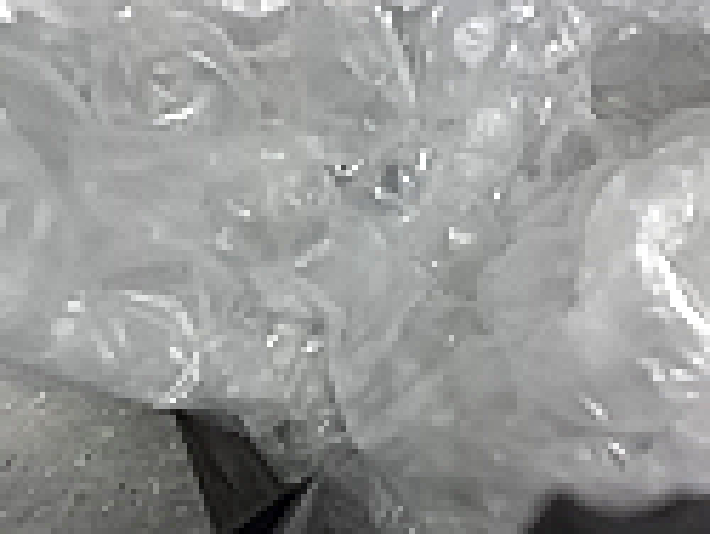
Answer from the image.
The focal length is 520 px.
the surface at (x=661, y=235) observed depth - 10 centimeters
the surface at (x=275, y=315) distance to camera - 13 centimeters
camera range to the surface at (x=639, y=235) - 10 centimeters
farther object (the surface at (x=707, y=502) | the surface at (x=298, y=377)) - the surface at (x=298, y=377)
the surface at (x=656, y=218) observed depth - 11 centimeters
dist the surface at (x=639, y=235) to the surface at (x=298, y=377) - 9 centimeters
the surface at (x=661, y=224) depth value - 10 centimeters
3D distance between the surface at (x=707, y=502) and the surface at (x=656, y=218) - 6 centimeters
